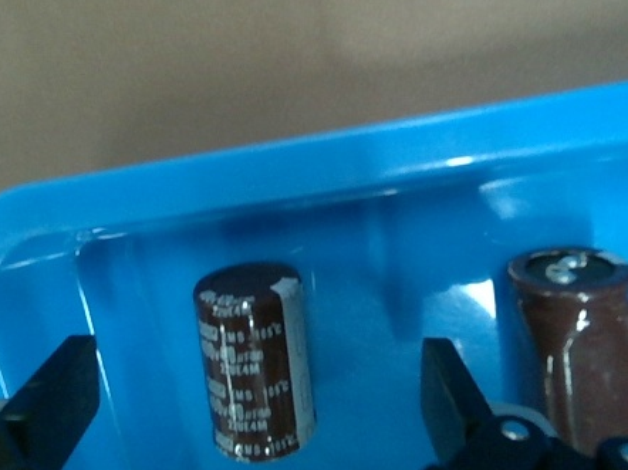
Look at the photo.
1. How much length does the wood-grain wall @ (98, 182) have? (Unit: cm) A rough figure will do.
I don't see a wood-grain wall.
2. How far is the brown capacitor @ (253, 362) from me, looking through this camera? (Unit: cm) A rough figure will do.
14 centimeters.
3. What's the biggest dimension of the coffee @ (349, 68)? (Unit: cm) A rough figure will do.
I don't see the coffee anywhere in the frame.
